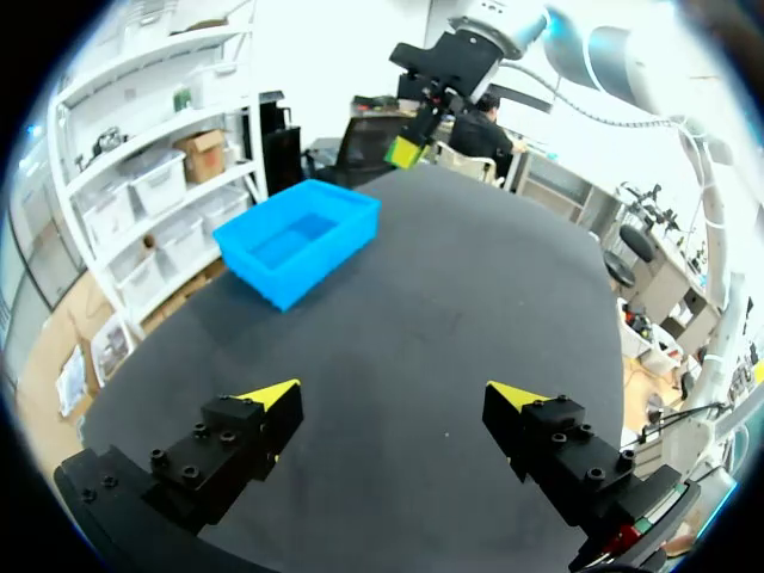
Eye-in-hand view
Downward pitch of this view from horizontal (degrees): 45
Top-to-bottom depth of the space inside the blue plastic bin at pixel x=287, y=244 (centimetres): 6.8
